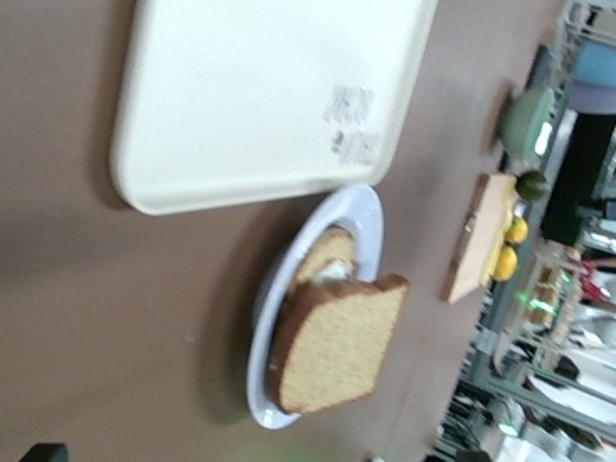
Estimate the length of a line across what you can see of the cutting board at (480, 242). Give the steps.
Physical span ≈ 24.4 cm
Edges: (462, 297), (503, 174)
Apparent span = √((503 - 462)² + (297 - 174)²) = 130 px
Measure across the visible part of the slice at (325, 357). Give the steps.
Physical span ≈ 11.2 cm
Edges: (307, 411), (352, 281)
Apparent span = √((352 - 307)² + (411 - 281)²) = 138 px
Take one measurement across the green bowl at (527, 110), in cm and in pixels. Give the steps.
Physical span ≈ 12.0 cm
Edges: (513, 158), (534, 88)
Apparent span = √((534 - 513)² + (158 - 88)²) = 73 px
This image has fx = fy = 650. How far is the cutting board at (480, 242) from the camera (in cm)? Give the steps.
Depth = focal length × physical span / apparent span = 650 × 24.4 / 130 = 122.0 cm
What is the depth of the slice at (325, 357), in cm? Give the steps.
Depth = focal length × physical span / apparent span = 650 × 11.2 / 138 = 52.8 cm
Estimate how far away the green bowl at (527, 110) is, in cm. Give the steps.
Depth = focal length × physical span / apparent span = 650 × 12.0 / 73 = 106.8 cm
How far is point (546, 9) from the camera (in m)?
1.111
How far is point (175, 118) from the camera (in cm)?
35.1
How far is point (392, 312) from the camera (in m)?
0.571
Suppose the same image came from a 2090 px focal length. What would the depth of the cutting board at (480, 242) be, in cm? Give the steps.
Depth = focal length × physical span / apparent span = 2090 × 24.4 / 130 = 392.3 cm
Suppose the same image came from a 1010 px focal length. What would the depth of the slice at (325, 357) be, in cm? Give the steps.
Depth = focal length × physical span / apparent span = 1010 × 11.2 / 138 = 82.0 cm
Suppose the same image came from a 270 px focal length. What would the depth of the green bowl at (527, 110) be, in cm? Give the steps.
Depth = focal length × physical span / apparent span = 270 × 12.0 / 73 = 44.4 cm
